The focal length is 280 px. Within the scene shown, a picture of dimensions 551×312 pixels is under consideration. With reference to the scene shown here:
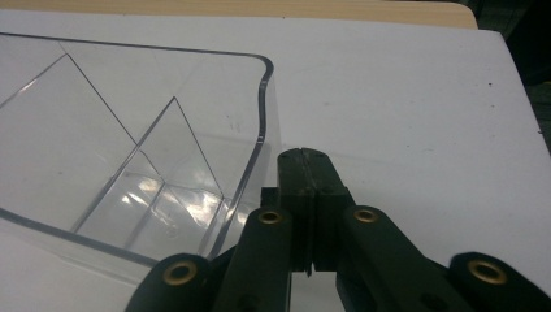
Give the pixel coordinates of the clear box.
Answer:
(130, 150)

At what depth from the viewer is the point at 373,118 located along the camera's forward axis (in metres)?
0.21

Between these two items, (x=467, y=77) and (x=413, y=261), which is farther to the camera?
(x=467, y=77)

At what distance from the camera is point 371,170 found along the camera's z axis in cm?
18.3

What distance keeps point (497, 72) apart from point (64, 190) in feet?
1.13

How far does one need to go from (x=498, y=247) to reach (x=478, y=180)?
42mm

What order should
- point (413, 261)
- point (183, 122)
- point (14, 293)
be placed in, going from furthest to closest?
point (183, 122)
point (14, 293)
point (413, 261)

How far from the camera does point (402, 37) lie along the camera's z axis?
0.27m

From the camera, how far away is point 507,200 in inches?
6.40

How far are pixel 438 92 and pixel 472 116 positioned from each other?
0.101 ft

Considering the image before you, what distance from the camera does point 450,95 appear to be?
218 millimetres

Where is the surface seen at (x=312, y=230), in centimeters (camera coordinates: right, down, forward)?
(1.1, 2.1, 8.1)

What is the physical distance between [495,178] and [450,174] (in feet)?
0.08

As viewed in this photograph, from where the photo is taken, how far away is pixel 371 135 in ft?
0.66

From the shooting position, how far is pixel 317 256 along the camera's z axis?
0.08 m

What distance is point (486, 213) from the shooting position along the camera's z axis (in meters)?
0.16

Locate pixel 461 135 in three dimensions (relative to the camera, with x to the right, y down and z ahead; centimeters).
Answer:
(13.0, -1.4, 19.4)

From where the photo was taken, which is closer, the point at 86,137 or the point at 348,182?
the point at 348,182
